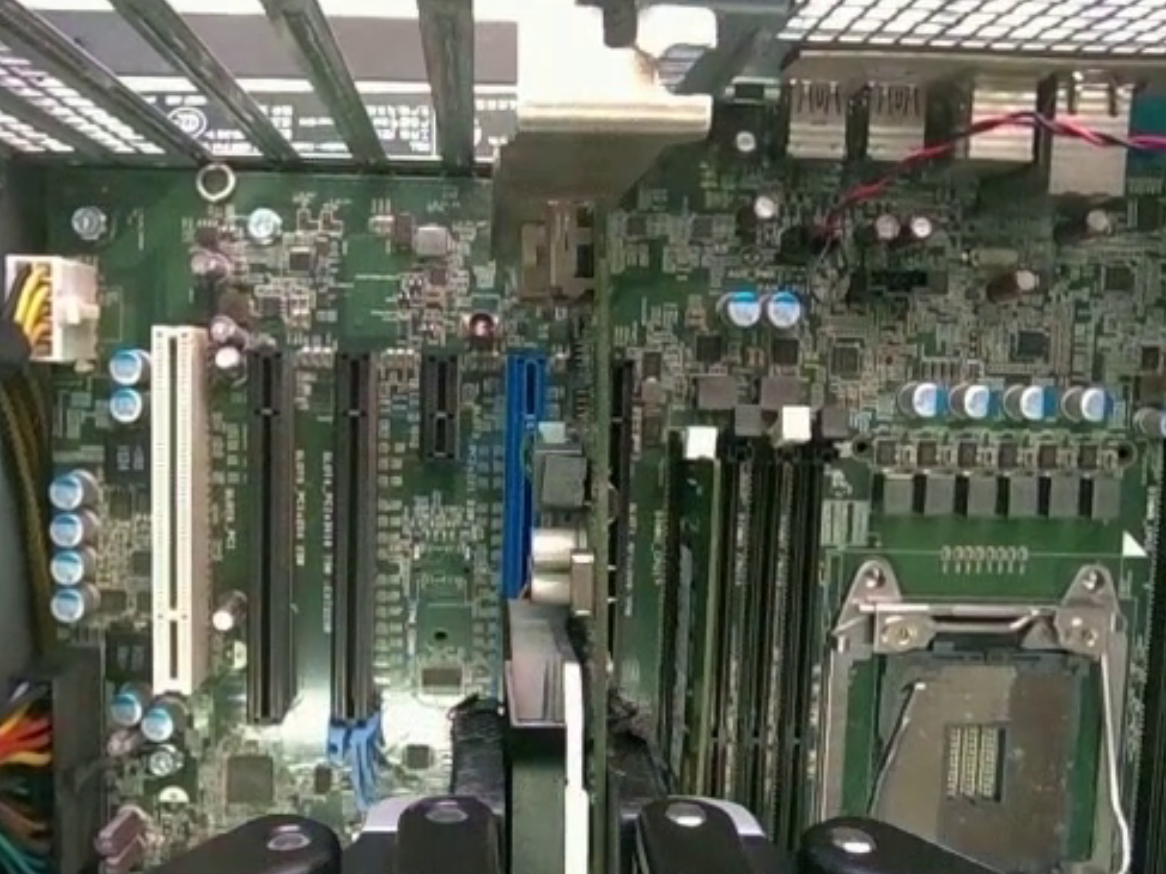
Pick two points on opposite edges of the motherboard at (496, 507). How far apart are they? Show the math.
Physical span ≈ 27.2 cm
Edge pixels: (51, 493), (1159, 528)
Apparent span = √((1159 − 51)² + (528 − 493)²) = 1109 px
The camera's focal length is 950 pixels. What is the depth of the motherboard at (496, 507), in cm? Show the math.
Distance = focal length × physical span / apparent span = 950 × 27.2 / 1109 = 23.3 cm
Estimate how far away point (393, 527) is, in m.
0.231
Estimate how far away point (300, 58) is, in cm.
14.6
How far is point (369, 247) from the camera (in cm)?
22.6
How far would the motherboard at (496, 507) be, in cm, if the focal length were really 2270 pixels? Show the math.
Distance = focal length × physical span / apparent span = 2270 × 27.2 / 1109 = 55.7 cm
